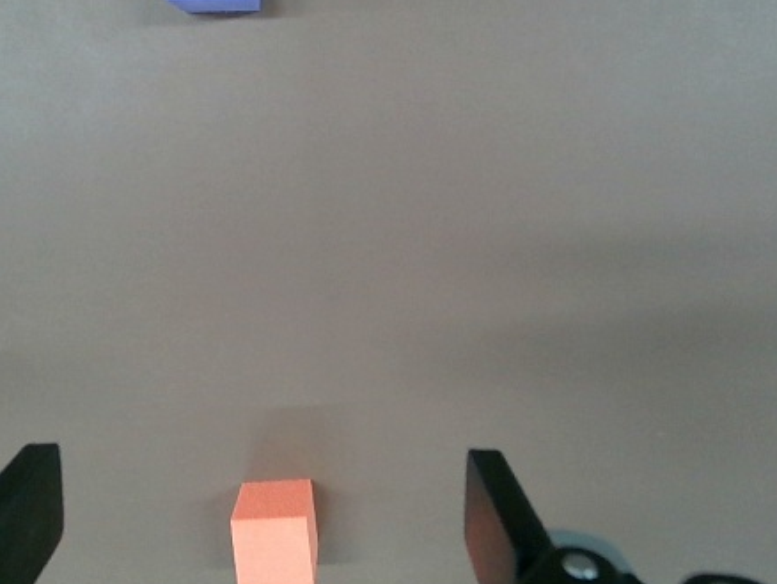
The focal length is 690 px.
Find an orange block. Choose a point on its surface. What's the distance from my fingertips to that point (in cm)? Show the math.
Where the fingertips would meet: at (269, 462), depth ≈ 16.4 cm
Orange block: at (272, 519), depth ≈ 52.8 cm
Forward = object depth − fingertip depth = 52.8 − 16.4 = 36.4 cm
Right of the fingertips ≈ -2.2 cm
Down from the fingertips ≈ 17.7 cm
Straight-line distance = √(forward² + right² + down²) = √(36.4² + (-2.2)² + 17.7²) = 40.5 cm
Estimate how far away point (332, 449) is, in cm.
57.7
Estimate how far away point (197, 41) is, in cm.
53.5
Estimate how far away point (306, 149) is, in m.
0.543
